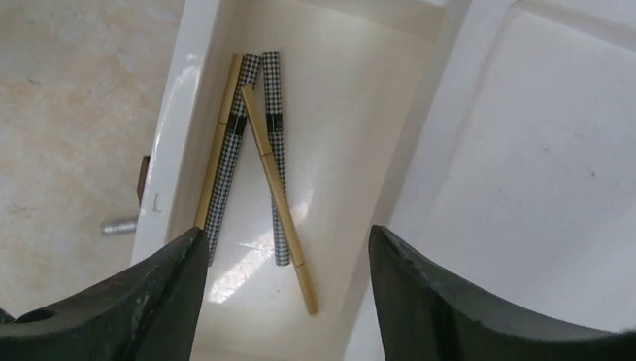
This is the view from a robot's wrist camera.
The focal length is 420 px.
Given 40 centimeters, is pixel (514, 118) nearer the camera than that? Write 1 for yes and 0 for no.

1

Range to pixel (193, 270) (centimetres)?

about 11.2 centimeters

Is it pixel (150, 187) or pixel (18, 261) that's farther from the camera?

pixel (18, 261)

Please identify which of pixel (178, 150) and pixel (296, 258) is nearest the camera.

pixel (178, 150)

Work out how far pixel (18, 261) is from pixel (296, 258). Answer in centimetres.

about 31.1 centimeters

Q: distance between pixel (284, 115) and pixel (514, 118) (centimetres)?

about 12.3 centimeters

Tell me the distance from the viewpoint to pixel (284, 115). Answer in centimetres.

about 24.9 centimeters

